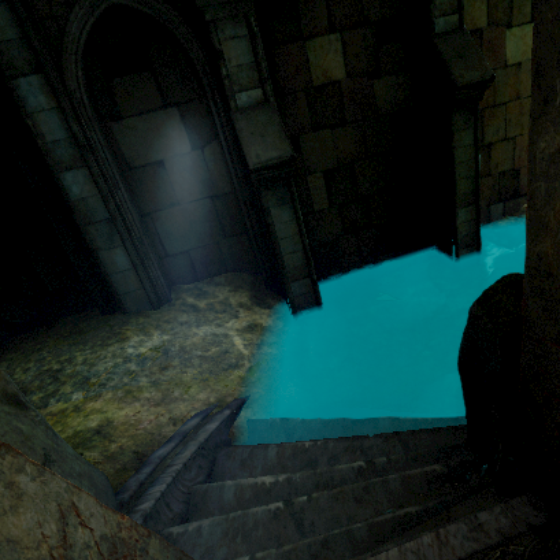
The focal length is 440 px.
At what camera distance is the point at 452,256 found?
837 cm

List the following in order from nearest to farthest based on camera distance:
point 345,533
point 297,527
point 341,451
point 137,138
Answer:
point 345,533
point 297,527
point 341,451
point 137,138

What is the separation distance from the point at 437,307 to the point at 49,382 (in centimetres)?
640

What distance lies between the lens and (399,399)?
607 centimetres

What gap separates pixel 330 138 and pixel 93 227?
4.21 metres

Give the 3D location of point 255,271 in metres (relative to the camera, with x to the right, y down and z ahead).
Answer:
(-0.46, -0.14, 8.87)

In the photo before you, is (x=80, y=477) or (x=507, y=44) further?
(x=507, y=44)

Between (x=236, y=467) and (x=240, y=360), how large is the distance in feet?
7.57

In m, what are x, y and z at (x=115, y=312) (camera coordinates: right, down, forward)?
(-2.90, 0.62, 8.16)

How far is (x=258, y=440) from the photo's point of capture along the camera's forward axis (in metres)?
5.39

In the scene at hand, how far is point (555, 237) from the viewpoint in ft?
4.89

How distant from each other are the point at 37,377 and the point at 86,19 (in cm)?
506

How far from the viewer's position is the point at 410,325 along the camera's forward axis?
7.66 meters

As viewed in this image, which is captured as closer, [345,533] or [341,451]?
[345,533]

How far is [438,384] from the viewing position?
618 cm

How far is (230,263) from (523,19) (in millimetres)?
6956

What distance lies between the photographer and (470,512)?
2577mm

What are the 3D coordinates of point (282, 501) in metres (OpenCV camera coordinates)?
(0.03, 1.83, 3.49)

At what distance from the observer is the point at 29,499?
157cm

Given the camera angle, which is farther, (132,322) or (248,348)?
(132,322)

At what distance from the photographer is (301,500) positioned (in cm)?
345

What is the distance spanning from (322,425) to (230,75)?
513 cm

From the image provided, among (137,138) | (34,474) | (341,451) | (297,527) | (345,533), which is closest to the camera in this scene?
(34,474)
